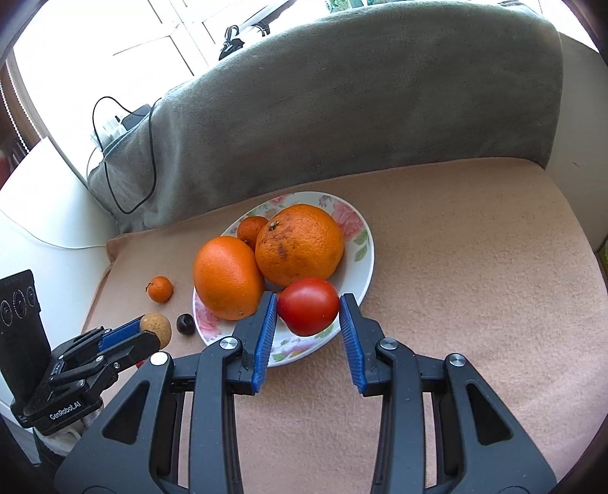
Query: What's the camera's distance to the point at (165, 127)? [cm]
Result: 23.2 centimetres.
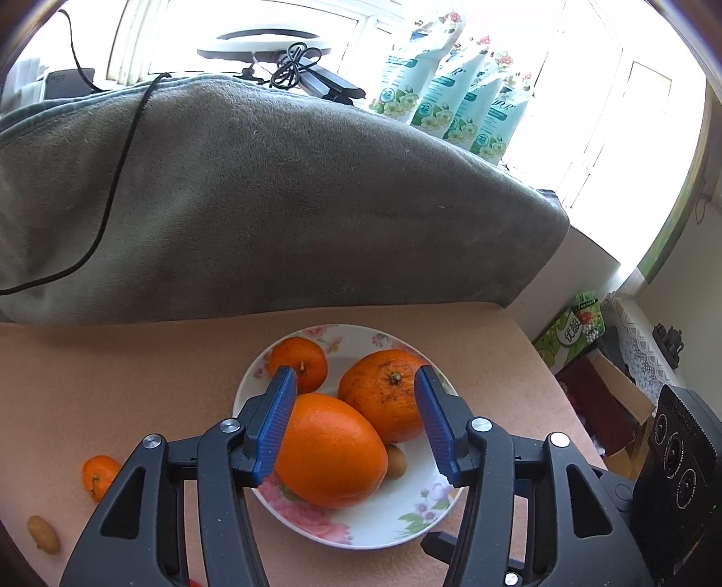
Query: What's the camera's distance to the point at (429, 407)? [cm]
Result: 9.5 centimetres.
